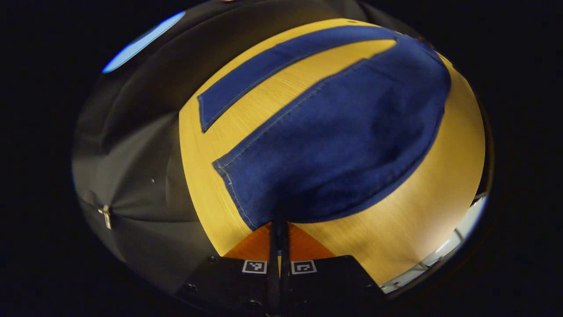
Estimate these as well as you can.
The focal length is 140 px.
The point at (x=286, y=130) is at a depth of 19 cm.
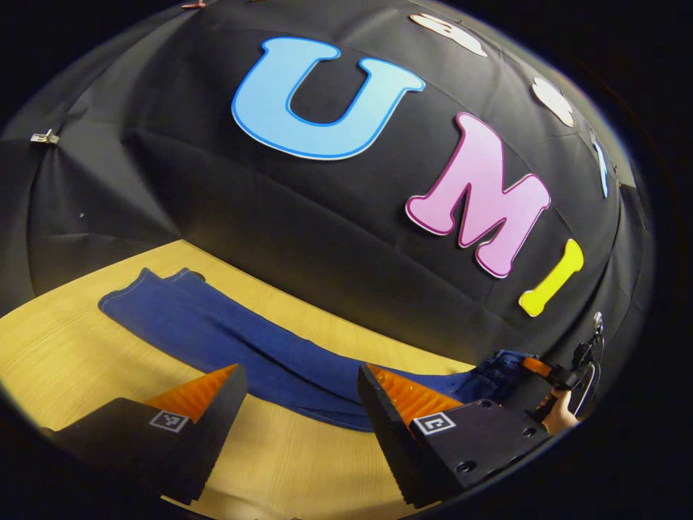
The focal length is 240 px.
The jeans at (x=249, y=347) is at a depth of 34 cm.
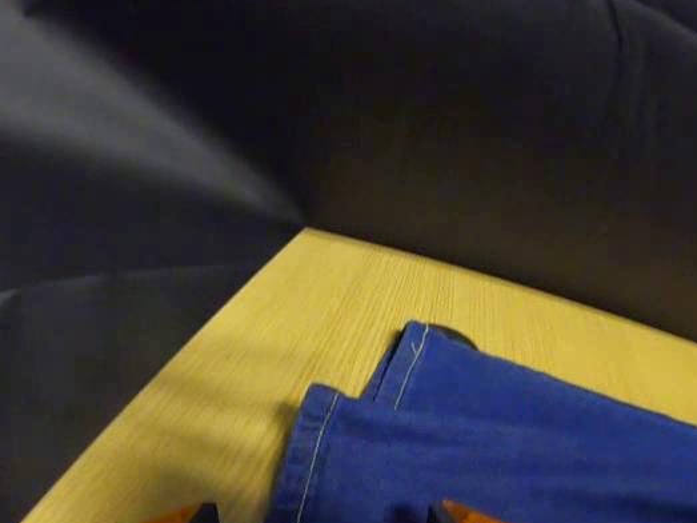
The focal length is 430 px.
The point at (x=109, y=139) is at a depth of 31 cm.
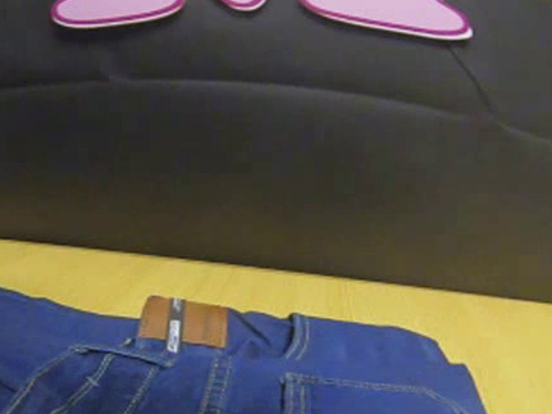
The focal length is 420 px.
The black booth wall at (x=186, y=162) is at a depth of 42 cm.
